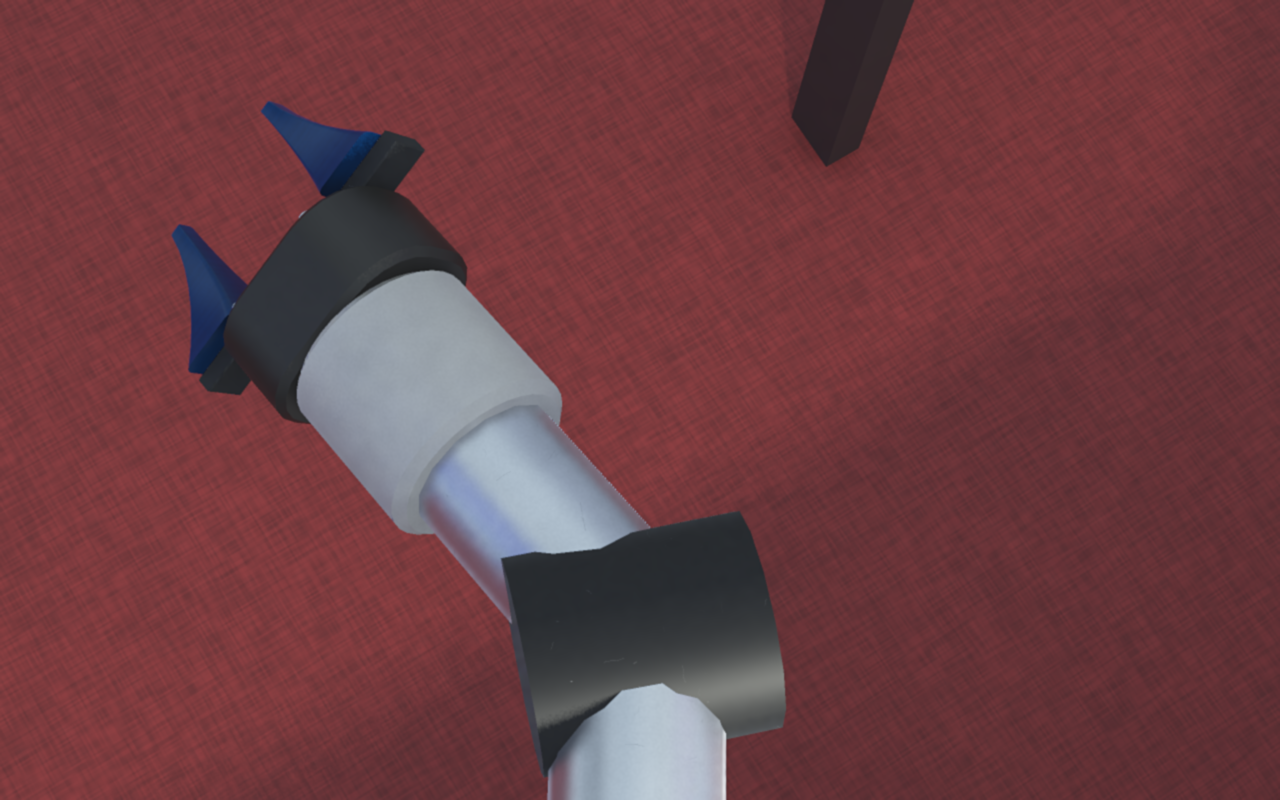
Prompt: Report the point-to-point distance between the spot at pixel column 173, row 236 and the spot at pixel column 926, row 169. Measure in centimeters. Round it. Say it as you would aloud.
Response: one hundred fifteen centimetres

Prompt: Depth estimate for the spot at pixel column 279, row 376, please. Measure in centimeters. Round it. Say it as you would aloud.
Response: sixty-two centimetres

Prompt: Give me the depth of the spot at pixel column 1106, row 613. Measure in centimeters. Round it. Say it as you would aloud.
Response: one hundred sixty-six centimetres

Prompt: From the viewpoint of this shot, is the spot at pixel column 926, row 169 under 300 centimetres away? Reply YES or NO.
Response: YES

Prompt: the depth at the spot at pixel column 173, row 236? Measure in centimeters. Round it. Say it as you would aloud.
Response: sixty-seven centimetres

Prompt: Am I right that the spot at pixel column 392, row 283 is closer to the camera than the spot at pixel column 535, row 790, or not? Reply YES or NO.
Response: YES

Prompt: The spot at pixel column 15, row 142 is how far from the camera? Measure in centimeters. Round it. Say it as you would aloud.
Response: one hundred seventy-two centimetres

